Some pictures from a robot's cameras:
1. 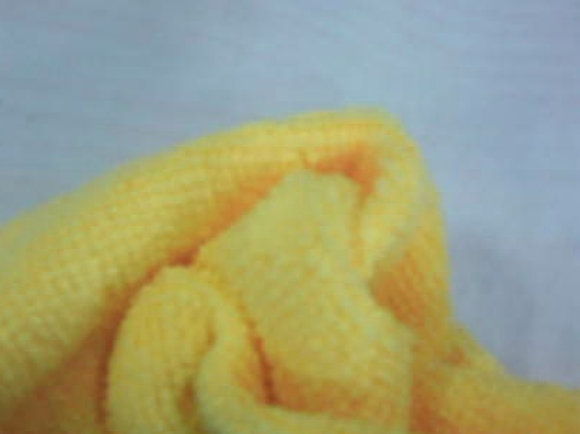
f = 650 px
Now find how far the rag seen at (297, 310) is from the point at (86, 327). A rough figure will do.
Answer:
31 millimeters
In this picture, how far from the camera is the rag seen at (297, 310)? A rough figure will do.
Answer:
93 millimeters
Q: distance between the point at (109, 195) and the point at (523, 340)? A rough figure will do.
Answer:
78 millimeters
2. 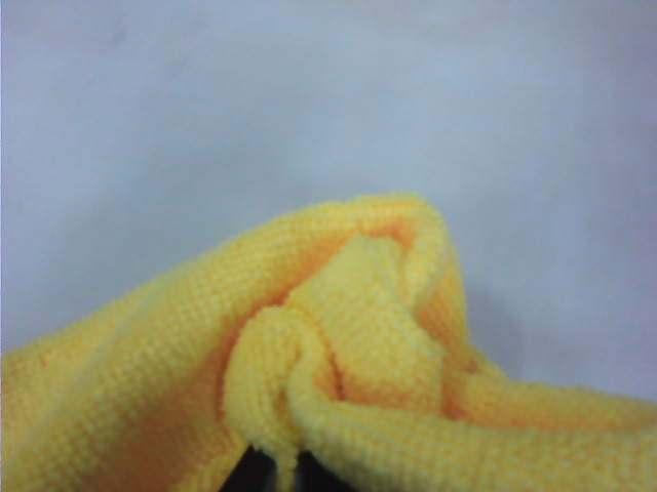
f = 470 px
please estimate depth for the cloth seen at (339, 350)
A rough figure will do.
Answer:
93 millimeters
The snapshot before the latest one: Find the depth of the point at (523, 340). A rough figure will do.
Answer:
122 millimeters
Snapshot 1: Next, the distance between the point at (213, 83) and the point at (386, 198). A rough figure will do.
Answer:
43 millimeters
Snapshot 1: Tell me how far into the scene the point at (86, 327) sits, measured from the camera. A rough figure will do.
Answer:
95 millimeters
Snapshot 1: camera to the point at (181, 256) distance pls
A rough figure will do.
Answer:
105 millimeters
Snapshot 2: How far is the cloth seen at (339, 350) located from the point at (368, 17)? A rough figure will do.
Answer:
117 millimeters
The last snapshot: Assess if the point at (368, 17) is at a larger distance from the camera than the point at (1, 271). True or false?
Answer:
true
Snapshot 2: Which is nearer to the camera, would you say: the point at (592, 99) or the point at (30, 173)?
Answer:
the point at (30, 173)
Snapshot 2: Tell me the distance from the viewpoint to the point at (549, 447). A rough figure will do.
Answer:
74 millimeters
